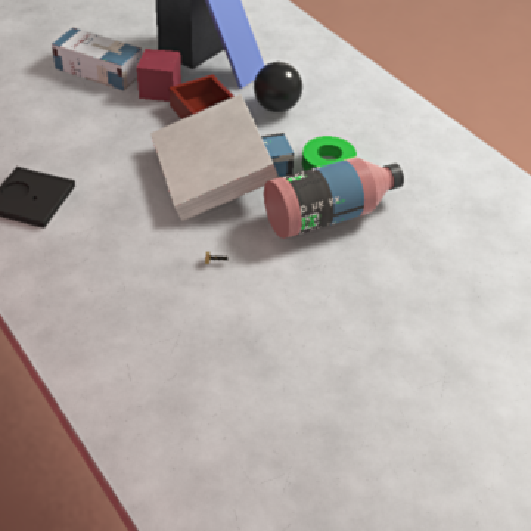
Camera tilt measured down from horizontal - 45°
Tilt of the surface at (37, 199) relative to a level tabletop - 1°
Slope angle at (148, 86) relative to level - 90°
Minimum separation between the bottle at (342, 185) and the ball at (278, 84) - 15.3 cm
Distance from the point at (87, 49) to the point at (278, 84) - 27.4 cm
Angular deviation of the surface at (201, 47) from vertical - 0°
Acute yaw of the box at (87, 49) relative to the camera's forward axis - 67°
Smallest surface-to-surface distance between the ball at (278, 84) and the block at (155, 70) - 10.6 cm
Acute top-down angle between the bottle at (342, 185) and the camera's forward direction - 63°
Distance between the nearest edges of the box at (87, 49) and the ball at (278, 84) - 16.8 cm
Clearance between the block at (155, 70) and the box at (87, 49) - 1.2 cm
